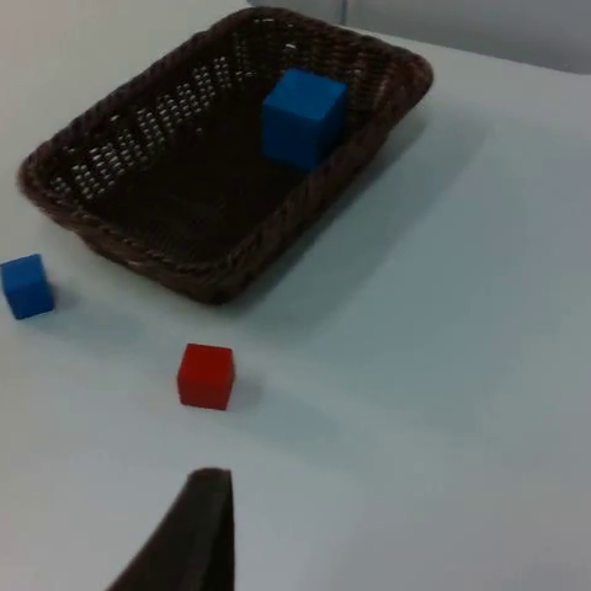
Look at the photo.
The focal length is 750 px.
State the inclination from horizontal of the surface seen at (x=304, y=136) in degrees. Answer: 89
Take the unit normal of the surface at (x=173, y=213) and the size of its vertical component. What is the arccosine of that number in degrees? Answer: 1
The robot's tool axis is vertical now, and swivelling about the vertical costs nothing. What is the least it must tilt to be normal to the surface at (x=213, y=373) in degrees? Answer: 3
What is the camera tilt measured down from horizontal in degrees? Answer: 47
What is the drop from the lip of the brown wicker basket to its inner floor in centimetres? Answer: 5.6
